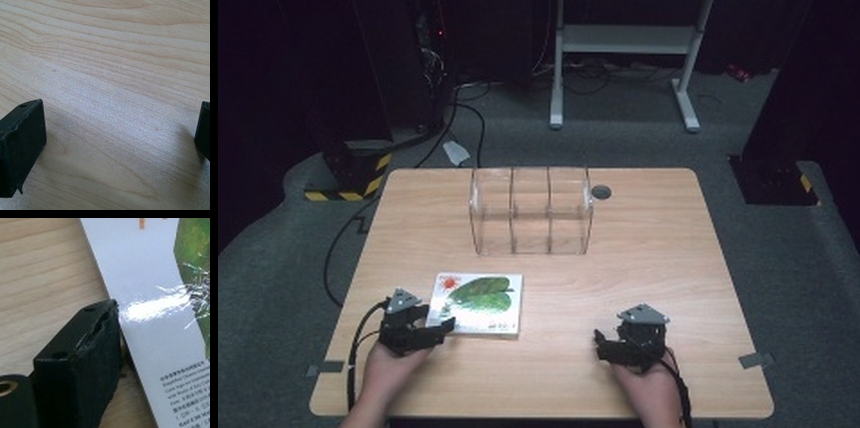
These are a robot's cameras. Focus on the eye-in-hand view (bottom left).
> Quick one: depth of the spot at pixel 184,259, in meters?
0.105 m
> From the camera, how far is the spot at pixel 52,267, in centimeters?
13.0 cm
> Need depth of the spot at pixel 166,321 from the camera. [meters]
0.096 m
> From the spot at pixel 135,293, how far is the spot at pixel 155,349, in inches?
0.8 in
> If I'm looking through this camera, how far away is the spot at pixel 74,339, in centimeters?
7.4 cm
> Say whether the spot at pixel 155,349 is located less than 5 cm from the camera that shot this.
no
